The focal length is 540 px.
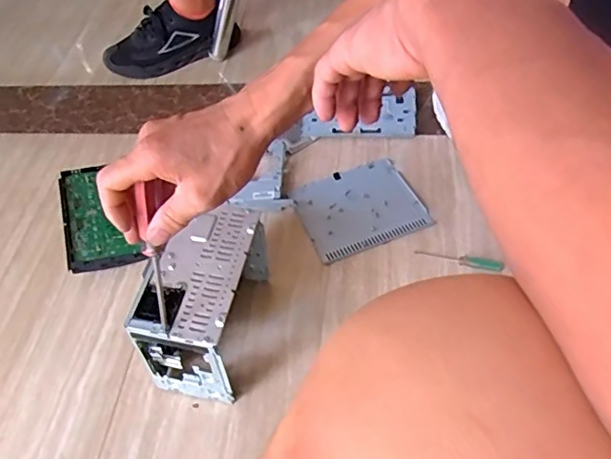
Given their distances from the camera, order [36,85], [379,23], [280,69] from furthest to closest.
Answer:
[36,85], [280,69], [379,23]

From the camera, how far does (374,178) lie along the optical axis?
87.8 cm

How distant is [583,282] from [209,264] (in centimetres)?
50.1

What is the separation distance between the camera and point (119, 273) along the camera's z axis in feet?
2.570

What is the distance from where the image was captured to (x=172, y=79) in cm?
108.6

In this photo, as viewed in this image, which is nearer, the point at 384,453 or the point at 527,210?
the point at 384,453

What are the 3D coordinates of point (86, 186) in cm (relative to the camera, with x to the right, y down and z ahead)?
(-35.1, -6.8, 85.3)

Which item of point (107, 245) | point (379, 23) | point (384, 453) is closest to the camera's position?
point (384, 453)

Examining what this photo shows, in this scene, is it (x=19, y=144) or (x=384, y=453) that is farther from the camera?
(x=19, y=144)

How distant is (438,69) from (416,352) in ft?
0.384

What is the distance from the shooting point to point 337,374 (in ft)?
0.458

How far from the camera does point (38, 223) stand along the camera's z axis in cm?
84.9

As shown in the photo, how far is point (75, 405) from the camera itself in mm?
664

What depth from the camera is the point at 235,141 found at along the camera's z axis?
397 mm

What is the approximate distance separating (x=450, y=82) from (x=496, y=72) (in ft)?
0.073

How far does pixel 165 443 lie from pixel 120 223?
0.334 m

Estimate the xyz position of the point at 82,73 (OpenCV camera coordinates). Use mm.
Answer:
(-461, -322, 1093)

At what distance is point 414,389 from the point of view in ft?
0.419

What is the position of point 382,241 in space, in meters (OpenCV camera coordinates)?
(0.111, 0.017, 0.792)

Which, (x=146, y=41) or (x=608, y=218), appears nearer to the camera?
(x=608, y=218)

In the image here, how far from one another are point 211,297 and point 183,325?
0.042m

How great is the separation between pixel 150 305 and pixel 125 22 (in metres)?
0.885

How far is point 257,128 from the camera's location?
400 millimetres
